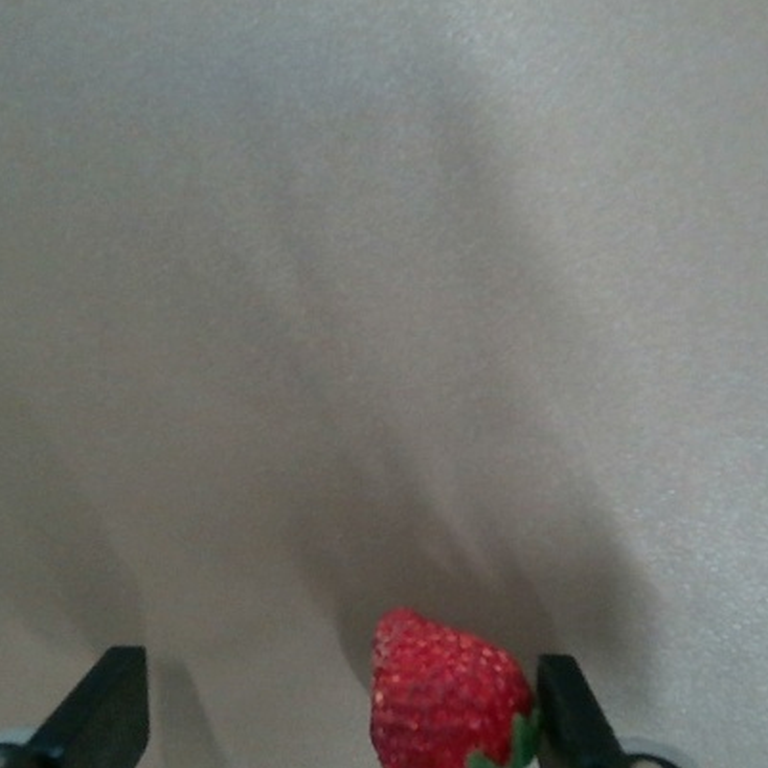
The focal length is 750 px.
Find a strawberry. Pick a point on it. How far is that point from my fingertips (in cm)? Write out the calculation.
Where the fingertips would meet: at (342, 702), depth ≈ 16.4 cm
Strawberry: at (452, 705), depth ≈ 12.6 cm
Ahead = object depth − fingertip depth = 12.6 − 16.4 = -3.8 cm
Right of the fingertips ≈ 2.1 cm
Down from the fingertips ≈ -1.4 cm
Distance = √(ahead² + right² + down²) = √((-3.8)² + 2.1² + (-1.4)²) = 4.6 cm
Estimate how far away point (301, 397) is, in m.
0.147
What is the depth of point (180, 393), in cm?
15.0
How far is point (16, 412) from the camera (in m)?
0.155
